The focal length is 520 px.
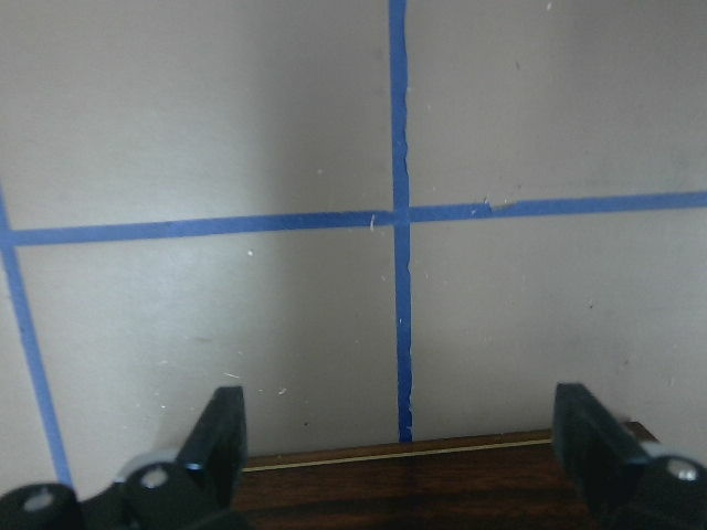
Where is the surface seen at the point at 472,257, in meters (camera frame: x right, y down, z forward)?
(0.069, -0.003, 0.324)

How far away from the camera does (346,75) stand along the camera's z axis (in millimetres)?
290

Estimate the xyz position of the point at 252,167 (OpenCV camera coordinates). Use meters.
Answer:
(-0.064, -0.056, 0.302)

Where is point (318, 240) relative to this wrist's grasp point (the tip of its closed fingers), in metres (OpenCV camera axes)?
(-0.038, -0.053, 0.158)

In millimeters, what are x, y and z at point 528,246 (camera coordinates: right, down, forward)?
(104, -10, 324)

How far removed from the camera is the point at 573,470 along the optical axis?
0.426 feet

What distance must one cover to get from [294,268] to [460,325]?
0.372 feet

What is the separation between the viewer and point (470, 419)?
359 millimetres

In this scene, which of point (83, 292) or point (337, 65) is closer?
point (337, 65)

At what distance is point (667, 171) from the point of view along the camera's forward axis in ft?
1.03

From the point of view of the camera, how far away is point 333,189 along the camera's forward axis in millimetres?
308

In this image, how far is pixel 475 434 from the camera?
363 millimetres

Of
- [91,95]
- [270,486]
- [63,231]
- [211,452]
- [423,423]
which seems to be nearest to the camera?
[211,452]

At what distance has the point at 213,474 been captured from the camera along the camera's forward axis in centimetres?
11.6

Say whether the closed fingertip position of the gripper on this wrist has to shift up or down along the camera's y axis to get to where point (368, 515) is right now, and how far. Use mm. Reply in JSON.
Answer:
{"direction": "down", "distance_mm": 111}

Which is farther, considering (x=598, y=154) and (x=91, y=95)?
(x=598, y=154)

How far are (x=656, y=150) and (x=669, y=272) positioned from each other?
3.15 inches

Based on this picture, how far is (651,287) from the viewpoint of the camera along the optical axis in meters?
0.34

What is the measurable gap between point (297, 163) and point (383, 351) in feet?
0.44

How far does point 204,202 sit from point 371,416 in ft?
0.59

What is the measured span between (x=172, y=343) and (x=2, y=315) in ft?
0.35

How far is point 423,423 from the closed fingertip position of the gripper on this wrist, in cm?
21.4

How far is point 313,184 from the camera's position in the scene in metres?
0.31

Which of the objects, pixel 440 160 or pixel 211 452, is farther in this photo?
pixel 440 160

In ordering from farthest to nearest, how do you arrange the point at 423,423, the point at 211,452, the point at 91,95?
the point at 423,423
the point at 91,95
the point at 211,452

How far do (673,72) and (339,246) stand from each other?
8.63 inches

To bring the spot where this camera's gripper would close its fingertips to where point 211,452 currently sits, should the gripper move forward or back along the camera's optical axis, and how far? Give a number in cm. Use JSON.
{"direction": "back", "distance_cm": 4.5}
